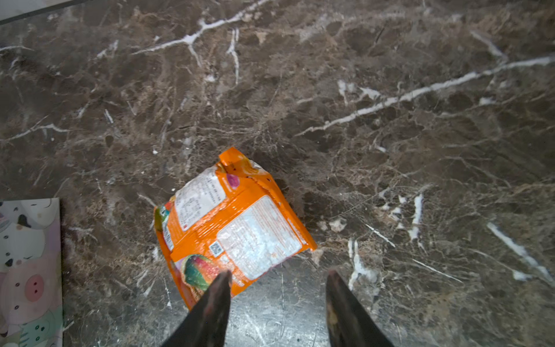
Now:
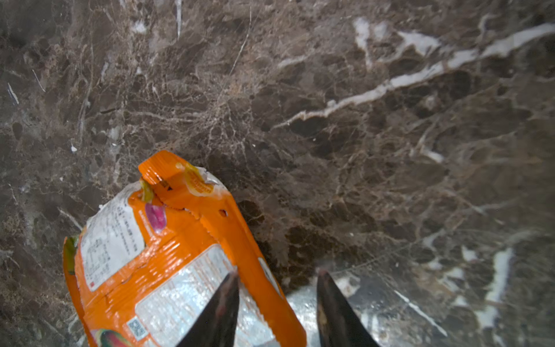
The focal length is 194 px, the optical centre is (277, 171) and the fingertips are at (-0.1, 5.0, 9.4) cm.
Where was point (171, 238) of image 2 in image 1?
[242, 191]
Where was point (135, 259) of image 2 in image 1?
[218, 205]
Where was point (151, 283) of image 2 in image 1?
[229, 217]
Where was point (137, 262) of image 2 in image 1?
[220, 207]
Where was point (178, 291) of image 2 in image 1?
[245, 221]
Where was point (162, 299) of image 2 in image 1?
[235, 227]
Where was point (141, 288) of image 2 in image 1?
[221, 222]
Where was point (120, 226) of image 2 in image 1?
[209, 188]
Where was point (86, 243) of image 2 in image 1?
[181, 202]
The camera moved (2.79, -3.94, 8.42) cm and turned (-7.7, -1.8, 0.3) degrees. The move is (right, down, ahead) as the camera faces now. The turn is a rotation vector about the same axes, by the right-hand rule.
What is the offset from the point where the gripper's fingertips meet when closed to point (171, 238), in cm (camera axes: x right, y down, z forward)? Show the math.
Match in image 1: (242, 191)
Lens distortion: small
With the camera's turn undone = (242, 191) rotated by (7.7, 1.8, -0.3) degrees = (248, 165)
Shift in x = 248 - 171 = 77 px
Pixels from centre = 248 - 277 = -29 px
Depth = (focal length * move right - pixels from centre * move ahead) / shift = (194 * 2.79 - (-29) * 8.42) / 77 = (541.26 - (-244.18)) / 77 = 785.44 / 77 = 10.2 cm
Right of the camera ~ -5.6 cm
Down from the camera ~ 3.3 cm
From the fingertips = (right, down, depth) - fingertips = (-5.6, 3.3, 10.2) - (-0.1, 5.0, 9.4) = (-5.5, -1.7, 0.8) cm
Between the fingers? no
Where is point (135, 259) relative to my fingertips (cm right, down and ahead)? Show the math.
Match in image 1: (218, 205)
Lens distortion: small
With the camera's turn undone = (218, 205) rotated by (7.7, 1.8, -0.3) degrees = (226, 179)
Shift in x = 226 - 135 = 91 px
Pixels from centre = 226 - 277 = -51 px
Depth = (focal length * move right - pixels from centre * move ahead) / shift = (194 * 2.79 - (-51) * 8.42) / 91 = (541.26 - (-429.42)) / 91 = 970.68 / 91 = 10.7 cm
Right of the camera ~ -7.8 cm
Down from the camera ~ 4.5 cm
From the fingertips = (right, down, depth) - fingertips = (-7.8, 4.5, 10.7) - (-0.1, 5.0, 9.4) = (-7.7, -0.5, 1.3) cm
Between the fingers? no
